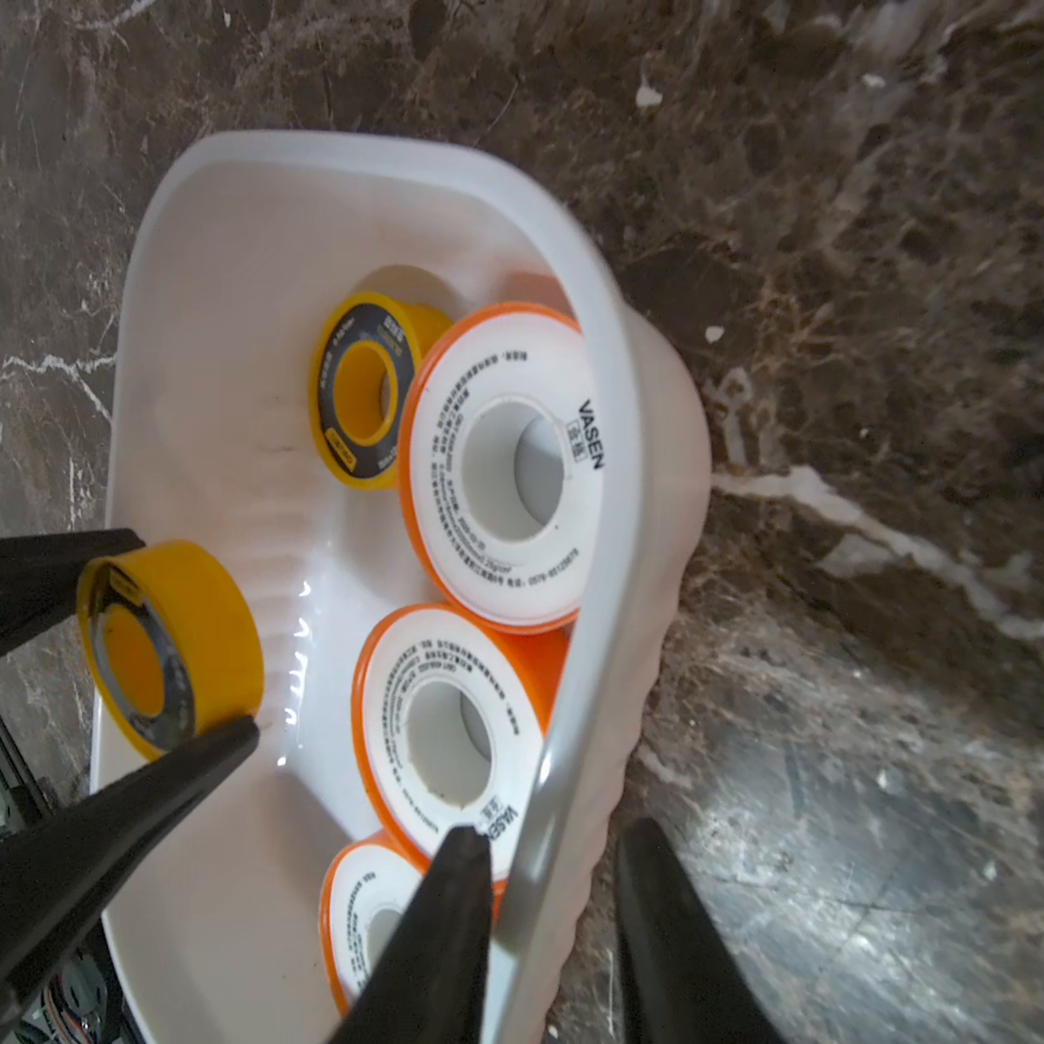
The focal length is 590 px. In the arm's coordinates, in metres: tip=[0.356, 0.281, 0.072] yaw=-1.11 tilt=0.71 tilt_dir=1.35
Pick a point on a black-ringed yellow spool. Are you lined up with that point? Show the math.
Black-ringed yellow spool: pixel (377, 335)
Where the gripper would land if lowered straight down: (554, 852)
Offset right in the image ~ -0.086 m
Offset up in the image ~ 0.096 m
Image right, in the arm's axes = (cos(yaw), sin(yaw)) = (cos(-1.11), sin(-1.11)) = (0.445, -0.896)
Image up, in the arm's axes = (-sin(yaw), cos(yaw)) = (0.896, 0.445)
Move = offset right * image right + offset up * image up = -0.086 * (0.445, -0.896) + 0.096 * (0.896, 0.445) = (0.048, 0.120) m
Goal = tip + move = (0.356, 0.281) + (0.048, 0.120) = (0.404, 0.401) m
Length of the move = sqrt(0.048**2 + 0.120**2) = 0.129 m
Lined up (within 0.02 m)? 0.129 >= 0.02, so no
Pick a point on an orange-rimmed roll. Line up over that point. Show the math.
Orange-rimmed roll: pixel (452, 686)
Where the gripper would land if lowered straight down: (554, 852)
Offset right in the image ~ -0.061 m
Offset up in the image ~ 0.003 m
Image right, in the arm's axes = (cos(yaw), sin(yaw)) = (cos(-1.11), sin(-1.11)) = (0.445, -0.896)
Image up, in the arm's axes = (-sin(yaw), cos(yaw)) = (0.896, 0.445)
Move = offset right * image right + offset up * image up = -0.061 * (0.445, -0.896) + 0.003 * (0.896, 0.445) = (-0.024, 0.056) m
Goal = tip + move = (0.356, 0.281) + (-0.024, 0.056) = (0.332, 0.337) m
Length of the move = sqrt((-0.024)**2 + 0.056**2) = 0.061 m
Lined up before moving (within 0.02 m)? 0.061 >= 0.02, so no
